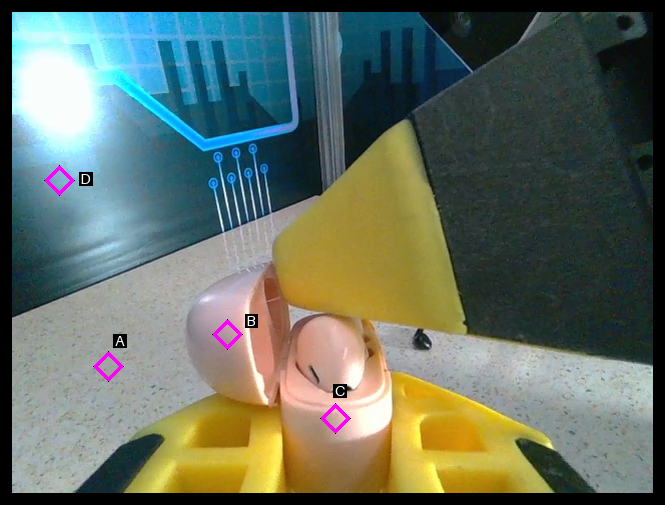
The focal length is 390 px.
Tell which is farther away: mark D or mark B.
mark D
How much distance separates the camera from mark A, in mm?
371 mm
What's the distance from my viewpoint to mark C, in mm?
61 mm
